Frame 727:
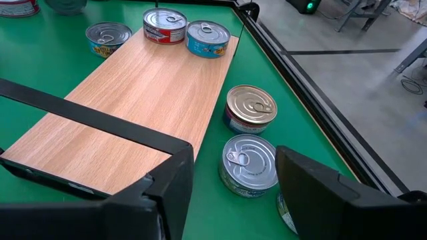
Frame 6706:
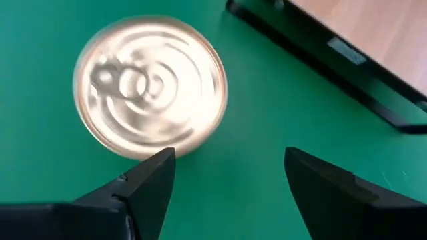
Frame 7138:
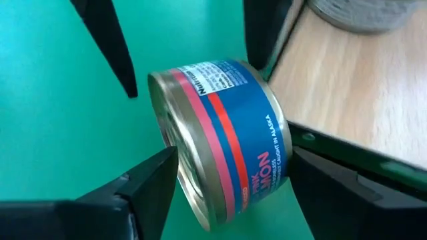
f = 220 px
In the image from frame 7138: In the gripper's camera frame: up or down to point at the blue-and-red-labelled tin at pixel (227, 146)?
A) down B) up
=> B
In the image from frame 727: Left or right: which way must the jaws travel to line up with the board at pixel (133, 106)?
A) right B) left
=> B
